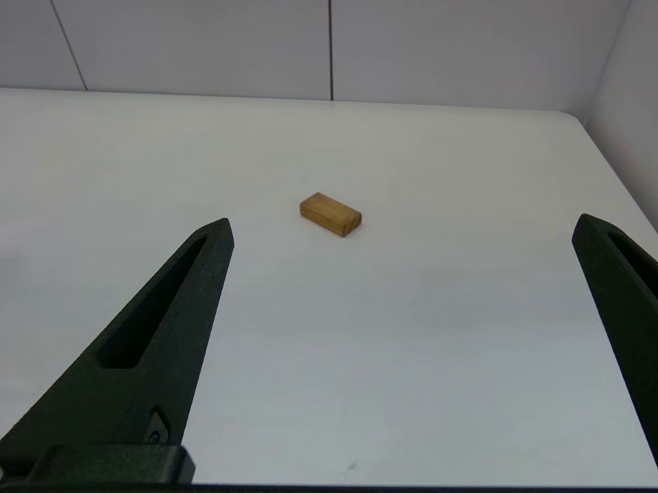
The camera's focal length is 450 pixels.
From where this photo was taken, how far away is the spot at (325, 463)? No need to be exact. I'd say 11 inches.
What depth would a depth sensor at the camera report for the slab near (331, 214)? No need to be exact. 17 inches or so.
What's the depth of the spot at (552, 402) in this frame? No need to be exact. I'd say 12 inches.
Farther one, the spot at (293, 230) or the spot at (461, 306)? The spot at (293, 230) is deeper.
